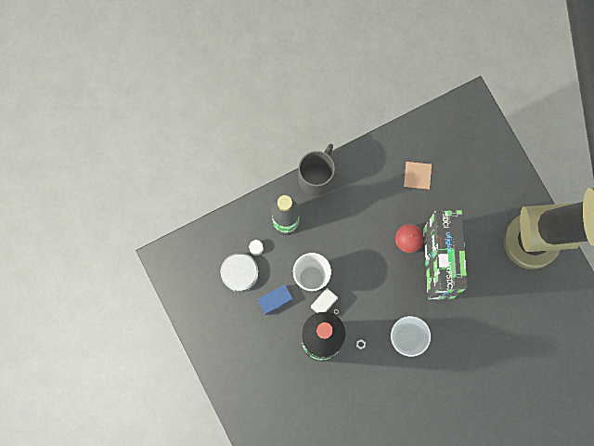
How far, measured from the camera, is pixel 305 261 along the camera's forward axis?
2.284 m

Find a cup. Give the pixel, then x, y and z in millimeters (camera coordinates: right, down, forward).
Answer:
[312, 271], at (35, 111, 2339)

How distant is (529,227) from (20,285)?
155.0 cm

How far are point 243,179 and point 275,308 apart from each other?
2.684 feet

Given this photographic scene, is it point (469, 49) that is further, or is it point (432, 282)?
point (469, 49)

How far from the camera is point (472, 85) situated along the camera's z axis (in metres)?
2.422

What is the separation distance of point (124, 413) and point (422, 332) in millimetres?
1042

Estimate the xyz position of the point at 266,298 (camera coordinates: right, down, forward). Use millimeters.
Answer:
(-67, 169, 2300)

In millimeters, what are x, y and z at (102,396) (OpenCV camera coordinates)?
(-553, 492, 2928)

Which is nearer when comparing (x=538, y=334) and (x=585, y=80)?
(x=585, y=80)

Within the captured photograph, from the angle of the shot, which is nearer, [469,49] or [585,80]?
[585,80]

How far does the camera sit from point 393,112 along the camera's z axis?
3.078 meters

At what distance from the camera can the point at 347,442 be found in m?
2.273

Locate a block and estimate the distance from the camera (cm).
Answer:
(324,301), 228.6 cm

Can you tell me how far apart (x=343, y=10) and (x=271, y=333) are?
1.229 metres

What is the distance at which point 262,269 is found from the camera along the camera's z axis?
2.344 meters

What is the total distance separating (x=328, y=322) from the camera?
80.38 inches

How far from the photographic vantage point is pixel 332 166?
7.529 ft

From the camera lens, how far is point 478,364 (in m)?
2.304
